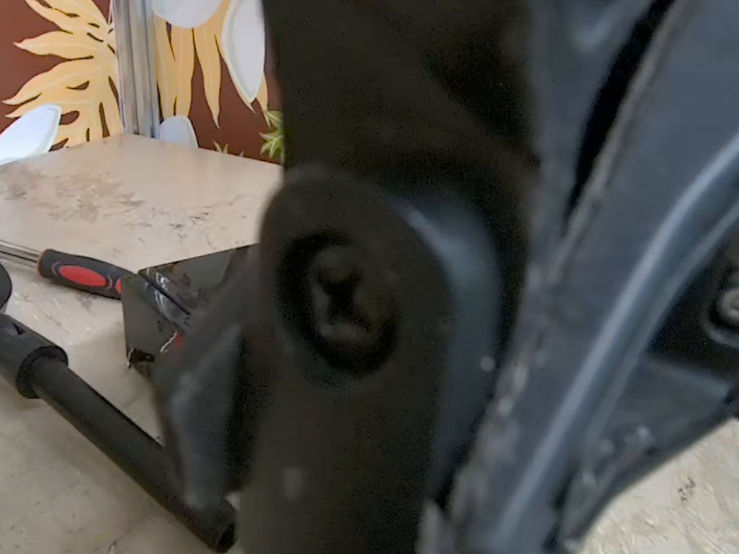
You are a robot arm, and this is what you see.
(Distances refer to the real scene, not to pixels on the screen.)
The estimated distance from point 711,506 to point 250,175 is 19.2 inches.
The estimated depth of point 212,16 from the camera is 28.5 inches.
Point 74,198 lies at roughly 20.1 inches from the camera.
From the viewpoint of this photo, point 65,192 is 20.7 inches away.
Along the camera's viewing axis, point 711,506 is 10.3 inches out.
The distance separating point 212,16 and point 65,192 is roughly 11.9 inches.
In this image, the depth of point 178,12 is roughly 29.1 inches.
